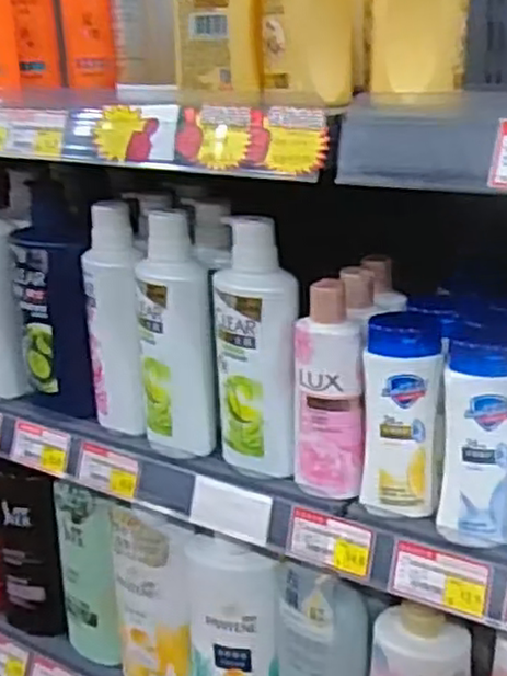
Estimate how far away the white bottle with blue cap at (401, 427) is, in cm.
59.2
